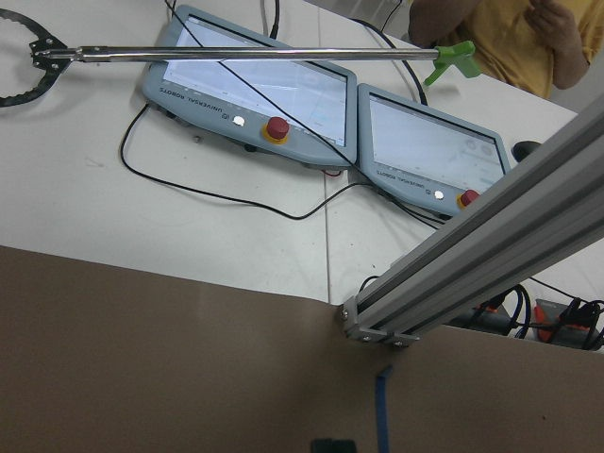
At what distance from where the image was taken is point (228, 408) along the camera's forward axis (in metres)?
0.319

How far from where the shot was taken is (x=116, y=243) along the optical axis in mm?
460

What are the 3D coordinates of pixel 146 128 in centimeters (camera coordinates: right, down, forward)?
(-19.6, -12.6, 55.3)

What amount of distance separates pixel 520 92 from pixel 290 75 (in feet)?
2.169

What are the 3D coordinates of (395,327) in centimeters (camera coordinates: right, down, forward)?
(7.8, 8.1, 36.5)

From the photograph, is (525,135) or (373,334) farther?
(525,135)

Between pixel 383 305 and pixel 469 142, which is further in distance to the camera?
pixel 469 142

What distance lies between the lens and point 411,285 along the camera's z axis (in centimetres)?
30.6

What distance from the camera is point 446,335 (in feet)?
1.415

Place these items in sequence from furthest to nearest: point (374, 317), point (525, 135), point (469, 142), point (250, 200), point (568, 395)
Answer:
point (525, 135)
point (469, 142)
point (250, 200)
point (568, 395)
point (374, 317)

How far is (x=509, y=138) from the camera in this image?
90.8 centimetres

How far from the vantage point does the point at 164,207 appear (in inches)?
19.89

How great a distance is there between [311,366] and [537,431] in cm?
23.6

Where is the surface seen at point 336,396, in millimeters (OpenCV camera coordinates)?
(27, 136, 355)

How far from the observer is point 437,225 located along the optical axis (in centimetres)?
67.0

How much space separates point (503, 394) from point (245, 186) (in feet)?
1.219

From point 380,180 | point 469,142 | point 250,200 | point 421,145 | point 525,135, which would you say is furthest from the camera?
point 525,135

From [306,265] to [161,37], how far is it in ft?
1.334

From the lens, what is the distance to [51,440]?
26.9 cm

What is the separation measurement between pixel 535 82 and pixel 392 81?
0.642 metres

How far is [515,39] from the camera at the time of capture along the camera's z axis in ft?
3.919

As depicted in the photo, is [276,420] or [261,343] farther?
[261,343]

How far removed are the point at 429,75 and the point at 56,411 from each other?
868 mm
